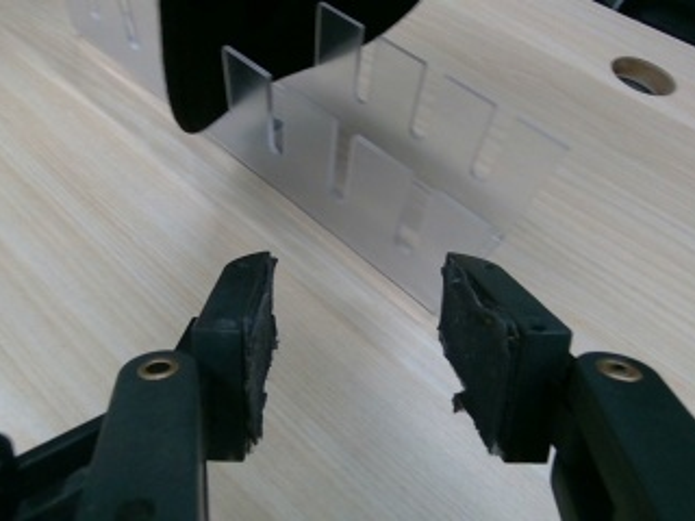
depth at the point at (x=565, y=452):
7 cm
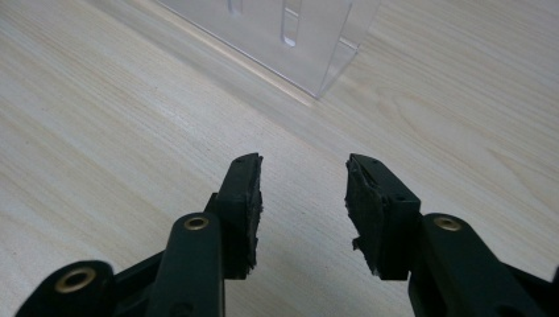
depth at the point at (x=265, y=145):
17 cm
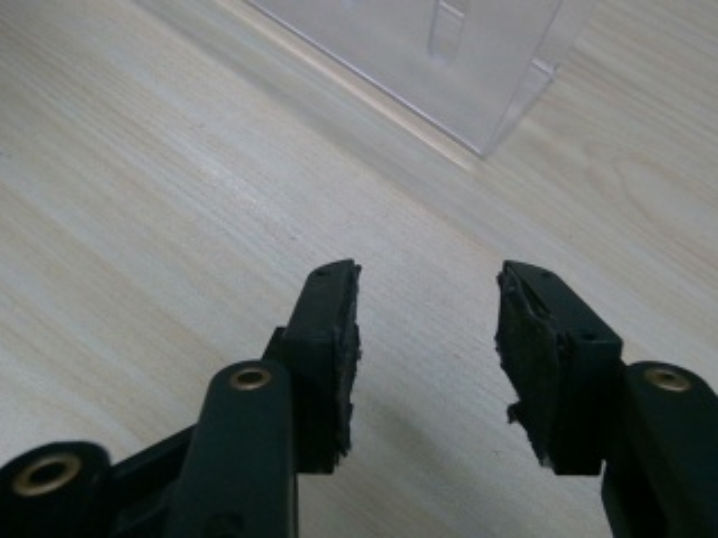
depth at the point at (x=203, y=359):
14 cm
